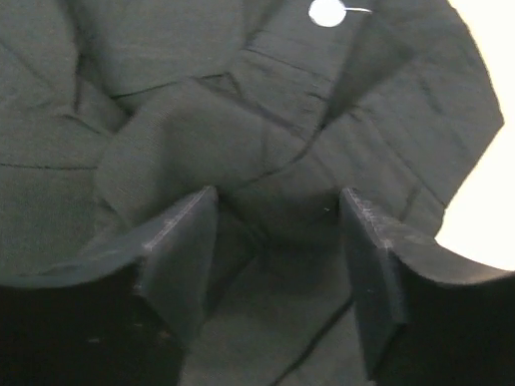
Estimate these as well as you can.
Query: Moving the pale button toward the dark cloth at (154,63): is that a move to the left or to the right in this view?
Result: Left.
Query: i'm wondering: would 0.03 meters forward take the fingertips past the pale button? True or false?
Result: False.
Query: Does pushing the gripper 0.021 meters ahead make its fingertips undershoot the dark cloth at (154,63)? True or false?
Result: True.
